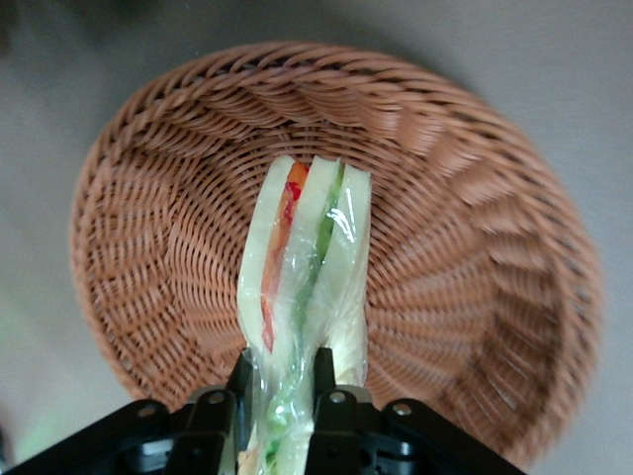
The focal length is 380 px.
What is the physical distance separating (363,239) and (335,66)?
7.5 cm

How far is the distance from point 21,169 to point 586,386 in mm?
383

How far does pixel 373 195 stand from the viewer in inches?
8.59

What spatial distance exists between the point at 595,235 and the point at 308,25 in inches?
7.44

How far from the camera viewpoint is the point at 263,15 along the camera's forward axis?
20.0 centimetres

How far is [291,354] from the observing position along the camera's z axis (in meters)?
0.149

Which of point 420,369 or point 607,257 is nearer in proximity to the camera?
point 607,257

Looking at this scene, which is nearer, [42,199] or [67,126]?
[67,126]

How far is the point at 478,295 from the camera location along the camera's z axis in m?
0.222

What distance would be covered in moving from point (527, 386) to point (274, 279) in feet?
0.513

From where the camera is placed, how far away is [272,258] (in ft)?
0.542

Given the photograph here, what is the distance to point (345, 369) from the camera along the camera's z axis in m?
0.175

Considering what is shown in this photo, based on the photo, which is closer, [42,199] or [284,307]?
[284,307]

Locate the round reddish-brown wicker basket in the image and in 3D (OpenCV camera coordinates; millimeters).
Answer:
(464, 198), at (75, -23, 198)

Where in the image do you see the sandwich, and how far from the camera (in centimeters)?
(308, 268), 16.2 centimeters

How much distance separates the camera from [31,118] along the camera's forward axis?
0.259 m

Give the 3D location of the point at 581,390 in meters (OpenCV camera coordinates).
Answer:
(0.132, 0.075, 0.193)

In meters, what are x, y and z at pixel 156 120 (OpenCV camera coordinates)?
(-0.079, -0.059, 0.184)

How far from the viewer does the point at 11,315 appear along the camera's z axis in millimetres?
348
